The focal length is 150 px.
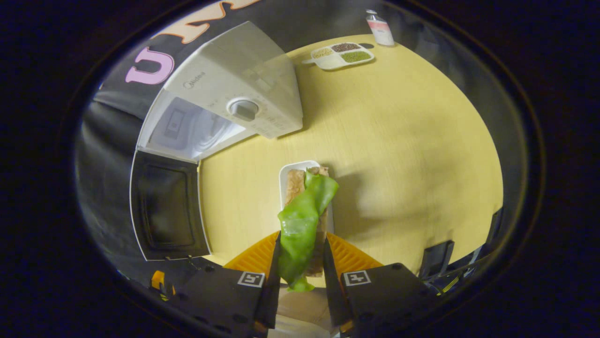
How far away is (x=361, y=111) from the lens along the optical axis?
24.5cm

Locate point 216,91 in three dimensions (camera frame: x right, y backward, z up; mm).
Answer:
(-108, -145, 120)

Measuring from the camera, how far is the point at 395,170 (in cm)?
20.6

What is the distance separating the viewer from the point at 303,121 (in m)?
0.298

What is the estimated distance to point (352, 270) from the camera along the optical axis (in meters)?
0.069

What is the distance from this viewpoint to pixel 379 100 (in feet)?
0.753

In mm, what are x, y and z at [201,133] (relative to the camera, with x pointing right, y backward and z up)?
(-317, -393, 144)

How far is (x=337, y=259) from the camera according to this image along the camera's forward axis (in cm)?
8.7

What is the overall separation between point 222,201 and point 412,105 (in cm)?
51.7

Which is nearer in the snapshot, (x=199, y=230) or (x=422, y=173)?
(x=422, y=173)

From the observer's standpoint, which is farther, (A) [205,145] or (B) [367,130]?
(A) [205,145]

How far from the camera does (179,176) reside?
1.184ft

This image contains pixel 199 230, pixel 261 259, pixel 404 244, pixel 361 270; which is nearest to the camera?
pixel 361 270

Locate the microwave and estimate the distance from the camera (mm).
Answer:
(243, 80), 140 mm

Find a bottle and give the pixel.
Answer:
(379, 28)

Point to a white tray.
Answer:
(290, 166)

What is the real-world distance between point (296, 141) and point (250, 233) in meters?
0.255

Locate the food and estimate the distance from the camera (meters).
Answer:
[300, 220], 0.106 meters

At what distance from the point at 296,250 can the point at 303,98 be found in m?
0.336

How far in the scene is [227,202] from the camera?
1.174ft

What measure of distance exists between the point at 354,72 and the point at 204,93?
31.7 centimetres
